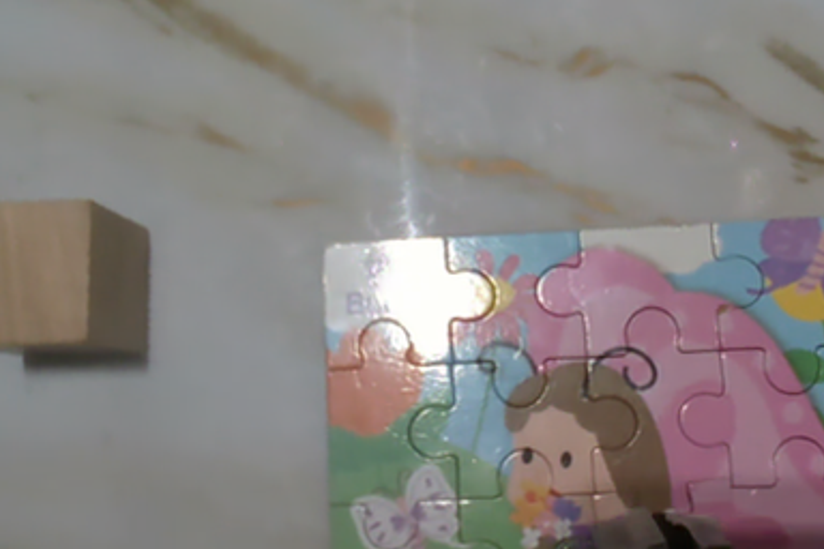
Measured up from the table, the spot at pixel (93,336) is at 26 mm.
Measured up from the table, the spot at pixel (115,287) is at 17 mm.
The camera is 224 mm above the table.
